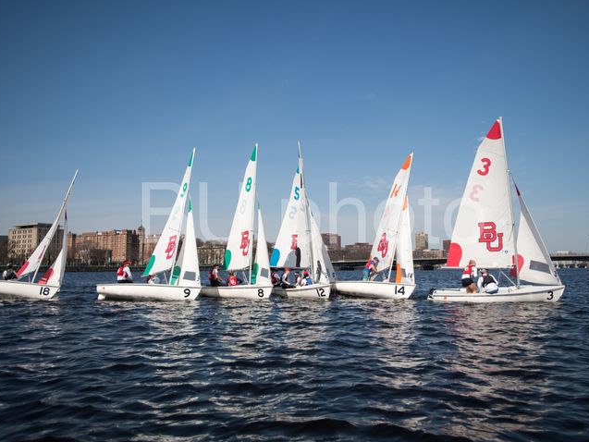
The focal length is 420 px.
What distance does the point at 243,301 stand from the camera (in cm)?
2385

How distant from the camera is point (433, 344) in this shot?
1163cm

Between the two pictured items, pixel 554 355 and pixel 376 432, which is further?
pixel 554 355

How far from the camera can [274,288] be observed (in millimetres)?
26612

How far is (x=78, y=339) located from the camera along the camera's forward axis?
1261 centimetres

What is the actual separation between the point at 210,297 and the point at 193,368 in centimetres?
1664

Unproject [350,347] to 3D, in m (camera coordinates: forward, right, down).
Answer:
(11.54, 1.55, 3.45)

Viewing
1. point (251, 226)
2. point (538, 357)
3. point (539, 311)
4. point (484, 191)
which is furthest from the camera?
point (251, 226)

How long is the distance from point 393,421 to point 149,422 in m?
3.43

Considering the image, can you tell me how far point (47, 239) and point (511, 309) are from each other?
83.5 ft

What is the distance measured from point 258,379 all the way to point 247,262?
56.8ft

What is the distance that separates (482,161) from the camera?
21.8 metres

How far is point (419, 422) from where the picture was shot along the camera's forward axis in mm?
5929

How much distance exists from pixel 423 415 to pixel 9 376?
7829 millimetres

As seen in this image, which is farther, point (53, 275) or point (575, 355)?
point (53, 275)

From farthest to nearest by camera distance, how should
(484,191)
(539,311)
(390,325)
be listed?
(484,191)
(539,311)
(390,325)

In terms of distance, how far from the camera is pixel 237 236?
2599 centimetres

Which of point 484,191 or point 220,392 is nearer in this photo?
point 220,392

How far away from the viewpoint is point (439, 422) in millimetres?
5902

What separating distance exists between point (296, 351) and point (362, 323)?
5498 millimetres

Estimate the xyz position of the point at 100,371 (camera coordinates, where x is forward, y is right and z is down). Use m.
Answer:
(8.97, -4.01, 3.12)

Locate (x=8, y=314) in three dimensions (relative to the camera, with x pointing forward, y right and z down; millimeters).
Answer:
(17763, -11593, 3824)

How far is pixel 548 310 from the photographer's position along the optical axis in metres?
18.3
